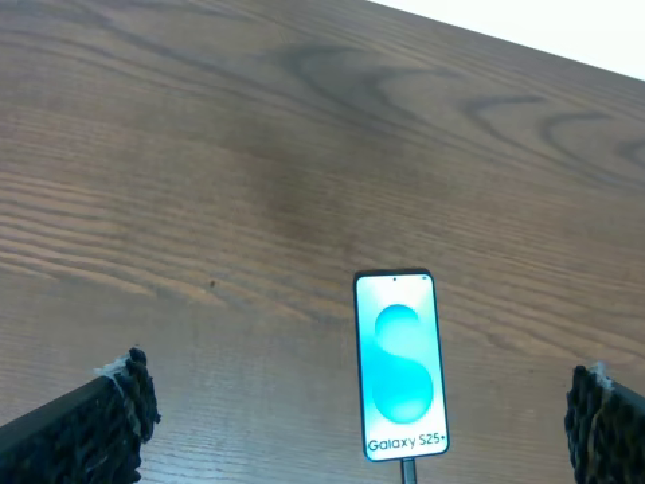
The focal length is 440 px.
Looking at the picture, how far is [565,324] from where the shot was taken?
413 mm

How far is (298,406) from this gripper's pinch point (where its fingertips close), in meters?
0.295

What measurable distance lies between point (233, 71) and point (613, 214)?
430 millimetres

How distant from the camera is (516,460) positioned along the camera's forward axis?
37.7 cm

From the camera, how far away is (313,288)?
394 millimetres

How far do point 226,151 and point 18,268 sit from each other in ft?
0.629

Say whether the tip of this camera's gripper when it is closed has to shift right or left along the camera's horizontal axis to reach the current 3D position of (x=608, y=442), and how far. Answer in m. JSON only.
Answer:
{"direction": "right", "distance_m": 0.046}

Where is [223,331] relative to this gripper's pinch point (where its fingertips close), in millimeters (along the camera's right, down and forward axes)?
(-91, 41, 282)

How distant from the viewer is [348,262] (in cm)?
40.4

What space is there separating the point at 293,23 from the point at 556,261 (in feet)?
1.211

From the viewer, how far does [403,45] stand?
1.539ft

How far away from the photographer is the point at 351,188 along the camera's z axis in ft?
1.384

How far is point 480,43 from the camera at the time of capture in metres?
0.484

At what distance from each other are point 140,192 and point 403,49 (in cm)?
30.6

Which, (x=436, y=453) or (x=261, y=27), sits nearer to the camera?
(x=436, y=453)

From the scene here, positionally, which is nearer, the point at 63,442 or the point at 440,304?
the point at 63,442

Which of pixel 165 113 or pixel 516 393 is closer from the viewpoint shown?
pixel 516 393

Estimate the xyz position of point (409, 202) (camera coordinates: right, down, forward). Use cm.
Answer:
(8.6, -3.9, 42.5)

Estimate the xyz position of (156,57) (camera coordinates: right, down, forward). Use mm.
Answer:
(-157, -176, 430)

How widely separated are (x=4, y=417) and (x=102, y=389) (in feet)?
1.110

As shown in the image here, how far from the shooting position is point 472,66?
47.4 centimetres

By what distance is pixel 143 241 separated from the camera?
387 mm

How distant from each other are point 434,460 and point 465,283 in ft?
0.529

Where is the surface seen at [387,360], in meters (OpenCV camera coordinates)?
(0.058, 0.104, 0.379)

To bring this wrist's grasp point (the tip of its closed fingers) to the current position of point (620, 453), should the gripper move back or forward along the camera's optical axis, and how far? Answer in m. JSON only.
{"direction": "back", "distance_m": 0.020}

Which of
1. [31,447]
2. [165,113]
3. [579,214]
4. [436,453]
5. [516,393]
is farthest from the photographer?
[579,214]

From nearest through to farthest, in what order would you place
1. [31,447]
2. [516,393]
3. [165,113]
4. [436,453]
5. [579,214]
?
[31,447] → [436,453] → [516,393] → [165,113] → [579,214]
